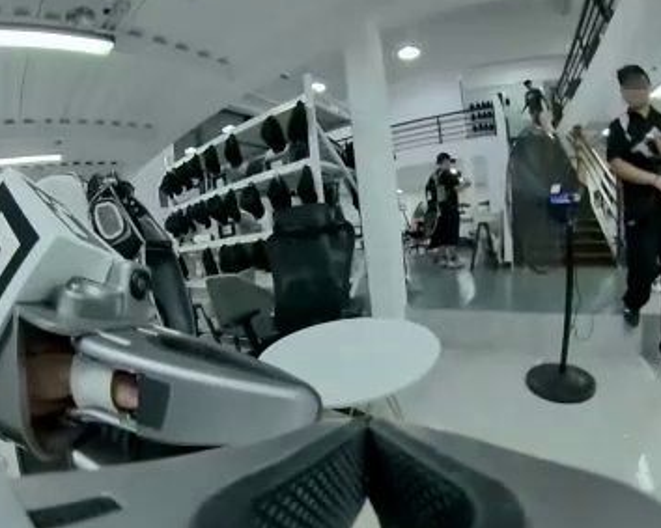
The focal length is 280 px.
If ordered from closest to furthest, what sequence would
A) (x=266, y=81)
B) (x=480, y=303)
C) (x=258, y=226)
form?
(x=480, y=303)
(x=258, y=226)
(x=266, y=81)

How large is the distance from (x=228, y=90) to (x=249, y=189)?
1.705m

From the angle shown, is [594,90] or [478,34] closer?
[594,90]

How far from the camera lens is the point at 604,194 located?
2.889m

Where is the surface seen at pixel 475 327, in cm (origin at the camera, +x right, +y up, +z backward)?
(105.8, -46.7, -185.8)

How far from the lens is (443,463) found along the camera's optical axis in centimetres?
6.8

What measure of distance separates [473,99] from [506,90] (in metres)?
0.955

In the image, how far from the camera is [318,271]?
1.498 m

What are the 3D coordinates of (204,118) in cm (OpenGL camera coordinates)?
(-166.1, 187.2, -337.2)

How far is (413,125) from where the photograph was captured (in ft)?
22.326

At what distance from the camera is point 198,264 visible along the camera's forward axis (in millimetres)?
2720

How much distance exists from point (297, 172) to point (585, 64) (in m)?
5.369

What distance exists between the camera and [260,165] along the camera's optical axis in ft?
7.408

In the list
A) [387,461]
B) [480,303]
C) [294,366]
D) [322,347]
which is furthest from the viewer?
[480,303]

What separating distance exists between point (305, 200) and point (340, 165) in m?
0.422

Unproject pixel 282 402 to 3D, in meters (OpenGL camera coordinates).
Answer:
(-0.022, -0.059, -0.113)

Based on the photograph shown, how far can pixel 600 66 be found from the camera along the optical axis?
222.8 cm

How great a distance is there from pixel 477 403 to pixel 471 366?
1.357 feet

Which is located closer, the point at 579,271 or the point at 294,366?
the point at 294,366

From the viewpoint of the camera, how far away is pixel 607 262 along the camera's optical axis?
8.281 ft

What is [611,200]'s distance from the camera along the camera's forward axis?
2690 mm

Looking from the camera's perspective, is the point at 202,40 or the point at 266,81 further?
the point at 266,81

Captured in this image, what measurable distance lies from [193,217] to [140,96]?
1.839 meters
